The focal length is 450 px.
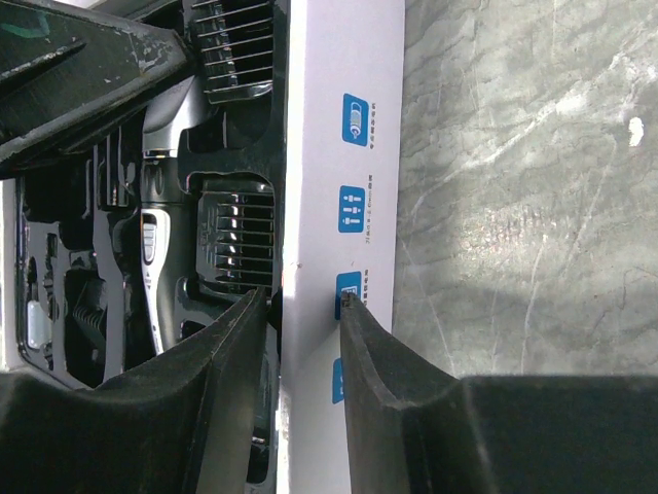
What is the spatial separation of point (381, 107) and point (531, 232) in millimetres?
67

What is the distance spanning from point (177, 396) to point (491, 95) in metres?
0.142

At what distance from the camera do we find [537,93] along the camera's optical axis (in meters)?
0.146

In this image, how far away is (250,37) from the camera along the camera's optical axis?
15.2 centimetres

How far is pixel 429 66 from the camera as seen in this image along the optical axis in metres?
0.169

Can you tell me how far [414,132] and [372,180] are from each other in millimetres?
31

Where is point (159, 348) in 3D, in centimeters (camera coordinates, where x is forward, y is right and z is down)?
(20.3, -7.8, 4.7)

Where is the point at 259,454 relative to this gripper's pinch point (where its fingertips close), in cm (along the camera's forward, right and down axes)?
(0.3, -1.5, 5.3)

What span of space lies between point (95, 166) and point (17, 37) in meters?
0.075

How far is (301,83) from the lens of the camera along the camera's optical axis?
12.9 centimetres

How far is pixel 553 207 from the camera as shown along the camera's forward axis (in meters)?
0.144

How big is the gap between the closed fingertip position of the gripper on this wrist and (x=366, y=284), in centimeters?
2.5

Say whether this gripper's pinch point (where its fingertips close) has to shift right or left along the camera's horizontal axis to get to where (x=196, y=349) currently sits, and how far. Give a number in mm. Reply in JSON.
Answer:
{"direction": "left", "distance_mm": 18}

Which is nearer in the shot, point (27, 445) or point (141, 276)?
point (27, 445)

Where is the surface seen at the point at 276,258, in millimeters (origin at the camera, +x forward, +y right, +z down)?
(141, -17, 4)

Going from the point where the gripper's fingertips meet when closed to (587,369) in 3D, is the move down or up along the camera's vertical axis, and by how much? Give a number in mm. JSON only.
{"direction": "down", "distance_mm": 20}

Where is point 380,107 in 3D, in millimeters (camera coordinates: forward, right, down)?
(160, 18, -50)

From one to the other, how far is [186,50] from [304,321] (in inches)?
4.36

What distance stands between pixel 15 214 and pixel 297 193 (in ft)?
0.845

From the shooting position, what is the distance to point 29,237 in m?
0.283

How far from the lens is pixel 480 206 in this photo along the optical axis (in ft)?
0.520

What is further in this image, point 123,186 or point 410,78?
point 123,186

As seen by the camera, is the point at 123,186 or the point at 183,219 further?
the point at 123,186

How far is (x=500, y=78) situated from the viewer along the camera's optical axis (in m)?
0.153

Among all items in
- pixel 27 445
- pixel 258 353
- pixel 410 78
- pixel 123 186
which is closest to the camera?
pixel 27 445

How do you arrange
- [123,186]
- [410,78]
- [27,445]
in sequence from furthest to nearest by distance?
[123,186]
[410,78]
[27,445]

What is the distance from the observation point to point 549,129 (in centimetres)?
14.4
